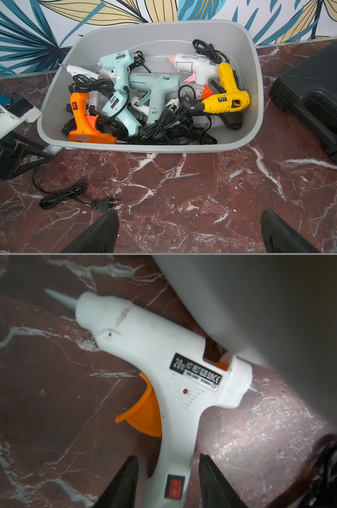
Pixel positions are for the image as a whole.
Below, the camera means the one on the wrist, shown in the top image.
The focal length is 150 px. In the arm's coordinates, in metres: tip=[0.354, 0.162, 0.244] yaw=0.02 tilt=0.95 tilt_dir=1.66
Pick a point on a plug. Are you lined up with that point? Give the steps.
Plug: pixel (104, 205)
Where the gripper would land if lowered straight down: (200, 218)
Error right in the image ≈ -0.195 m
Error up in the image ≈ 0.020 m
Image right, in the arm's axes = (cos(yaw), sin(yaw)) = (cos(0.02), sin(0.02)) = (1.000, 0.020)
Image up, in the arm's axes = (-sin(yaw), cos(yaw)) = (-0.020, 1.000)
Move = error right * image right + error up * image up = -0.195 * (1.000, 0.020) + 0.020 * (-0.020, 1.000) = (-0.195, 0.016) m
New position = tip + move = (0.354, 0.162) + (-0.195, 0.016) = (0.159, 0.178) m
Distance to move = sqrt((-0.195)^2 + 0.016^2) = 0.196 m
Lined up (within 0.02 m)? 0.196 >= 0.02, so no
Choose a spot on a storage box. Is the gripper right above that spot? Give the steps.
Storage box: pixel (163, 32)
Where the gripper would land if lowered straight down: (200, 218)
Error right in the image ≈ -0.085 m
Error up in the image ≈ 0.421 m
Image right, in the arm's axes = (cos(yaw), sin(yaw)) = (cos(0.02), sin(0.02)) = (1.000, 0.020)
Image up, in the arm's axes = (-sin(yaw), cos(yaw)) = (-0.020, 1.000)
Move = error right * image right + error up * image up = -0.085 * (1.000, 0.020) + 0.421 * (-0.020, 1.000) = (-0.093, 0.419) m
New position = tip + move = (0.354, 0.162) + (-0.093, 0.419) = (0.261, 0.581) m
Distance to move = sqrt((-0.093)^2 + 0.419^2) = 0.429 m
Lined up (within 0.02 m)? 0.429 >= 0.02, so no
